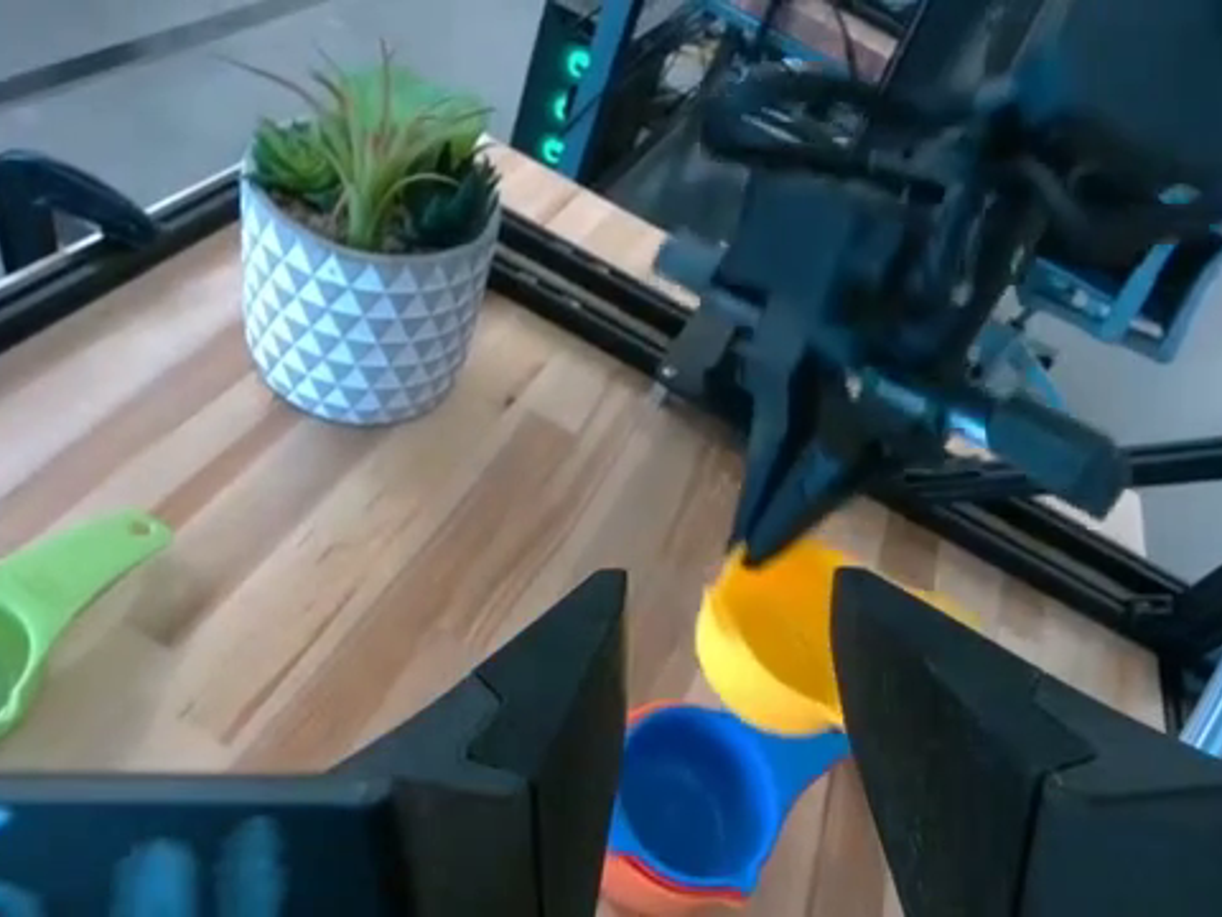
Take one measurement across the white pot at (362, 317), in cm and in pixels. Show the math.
True span: about 12.2 cm
Edge pixels: (245, 294), (474, 324)
Apparent span = sqrt((474 - 245)^2 + (324 - 294)^2) = 231 px
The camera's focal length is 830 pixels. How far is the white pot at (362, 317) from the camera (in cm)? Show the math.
Depth = focal length * true span / apparent span = 830 * 12.2 / 231 = 43.8 cm
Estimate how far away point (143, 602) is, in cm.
38.2
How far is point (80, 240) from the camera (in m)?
0.49
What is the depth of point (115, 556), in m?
0.36
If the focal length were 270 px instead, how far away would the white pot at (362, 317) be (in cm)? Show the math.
Depth = focal length * true span / apparent span = 270 * 12.2 / 231 = 14.3 cm
